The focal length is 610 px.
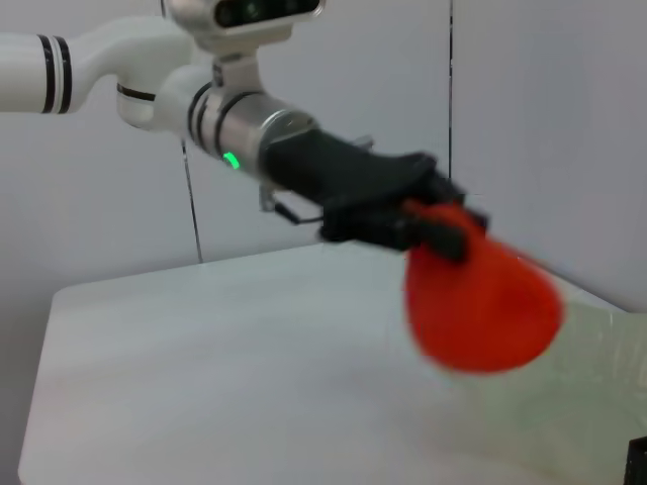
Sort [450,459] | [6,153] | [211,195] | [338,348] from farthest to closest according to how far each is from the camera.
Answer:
[211,195] > [6,153] > [338,348] > [450,459]

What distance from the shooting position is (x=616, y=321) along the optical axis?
537 mm

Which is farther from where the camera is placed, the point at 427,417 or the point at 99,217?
the point at 99,217

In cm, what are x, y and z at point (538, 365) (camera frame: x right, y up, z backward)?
(18.2, -10.6, -53.9)

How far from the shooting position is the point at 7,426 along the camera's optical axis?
33.99 inches

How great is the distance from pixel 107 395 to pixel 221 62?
0.33 metres

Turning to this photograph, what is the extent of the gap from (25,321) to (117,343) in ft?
0.82

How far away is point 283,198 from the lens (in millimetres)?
887

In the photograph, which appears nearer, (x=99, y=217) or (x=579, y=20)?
(x=579, y=20)

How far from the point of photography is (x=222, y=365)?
59.9cm

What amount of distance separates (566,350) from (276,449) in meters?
0.27

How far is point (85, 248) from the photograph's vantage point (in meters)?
0.82

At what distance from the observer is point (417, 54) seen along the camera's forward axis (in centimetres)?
87.5

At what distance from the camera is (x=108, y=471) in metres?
0.46

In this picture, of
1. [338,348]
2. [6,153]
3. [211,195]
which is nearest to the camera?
[338,348]

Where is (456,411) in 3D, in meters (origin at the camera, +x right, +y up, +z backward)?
(0.104, -0.139, -0.509)

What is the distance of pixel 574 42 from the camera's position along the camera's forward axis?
67.9 cm

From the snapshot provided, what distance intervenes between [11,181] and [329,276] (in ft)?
1.36

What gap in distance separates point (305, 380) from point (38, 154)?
46.2 cm

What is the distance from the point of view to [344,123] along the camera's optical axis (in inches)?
34.51

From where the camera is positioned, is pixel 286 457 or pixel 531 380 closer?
pixel 286 457

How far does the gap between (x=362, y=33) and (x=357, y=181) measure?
1.779 ft

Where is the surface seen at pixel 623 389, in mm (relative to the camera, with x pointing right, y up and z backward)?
(243, -120, -513)
